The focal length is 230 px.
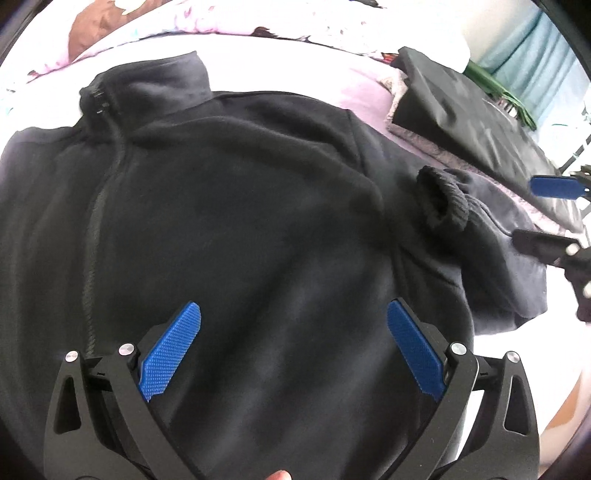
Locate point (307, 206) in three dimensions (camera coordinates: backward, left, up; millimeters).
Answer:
(-158, -10, 25)

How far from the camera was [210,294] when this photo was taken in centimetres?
12.6

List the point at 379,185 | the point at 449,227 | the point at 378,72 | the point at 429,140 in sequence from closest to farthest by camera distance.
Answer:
the point at 449,227
the point at 379,185
the point at 429,140
the point at 378,72

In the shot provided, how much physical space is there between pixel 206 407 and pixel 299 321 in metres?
0.077

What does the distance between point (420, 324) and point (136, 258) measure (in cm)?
16.4

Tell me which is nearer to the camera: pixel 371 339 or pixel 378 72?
pixel 371 339

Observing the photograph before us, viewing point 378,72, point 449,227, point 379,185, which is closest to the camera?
point 449,227

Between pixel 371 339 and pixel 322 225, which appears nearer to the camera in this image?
pixel 371 339

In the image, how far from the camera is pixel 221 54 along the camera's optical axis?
1.018ft

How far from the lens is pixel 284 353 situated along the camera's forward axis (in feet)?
0.386

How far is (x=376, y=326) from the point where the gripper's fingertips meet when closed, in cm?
5.6

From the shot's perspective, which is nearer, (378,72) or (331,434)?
(331,434)

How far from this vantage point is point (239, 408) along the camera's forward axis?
10.0cm

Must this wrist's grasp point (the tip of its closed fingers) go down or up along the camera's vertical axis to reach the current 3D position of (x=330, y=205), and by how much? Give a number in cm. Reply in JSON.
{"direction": "up", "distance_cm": 6.1}

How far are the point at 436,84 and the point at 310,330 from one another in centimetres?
37.5

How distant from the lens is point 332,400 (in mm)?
109

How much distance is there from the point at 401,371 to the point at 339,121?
0.710ft

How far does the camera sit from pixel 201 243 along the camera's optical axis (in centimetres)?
13.8

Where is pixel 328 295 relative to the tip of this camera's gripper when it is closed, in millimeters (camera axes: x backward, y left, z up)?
(-5, -22, 2)

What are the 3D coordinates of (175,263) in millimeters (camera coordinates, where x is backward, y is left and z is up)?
(-130, 74, -13)

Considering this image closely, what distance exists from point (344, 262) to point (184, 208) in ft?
0.375

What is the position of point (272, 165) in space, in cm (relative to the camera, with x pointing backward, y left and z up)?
(-16.8, 1.6, 5.8)

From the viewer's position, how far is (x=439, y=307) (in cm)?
13.0

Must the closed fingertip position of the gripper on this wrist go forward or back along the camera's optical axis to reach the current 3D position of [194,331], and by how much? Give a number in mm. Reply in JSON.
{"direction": "back", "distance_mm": 31}

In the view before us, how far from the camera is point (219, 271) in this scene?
0.132 metres

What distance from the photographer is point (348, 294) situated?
5.44 inches

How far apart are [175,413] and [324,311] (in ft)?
0.367
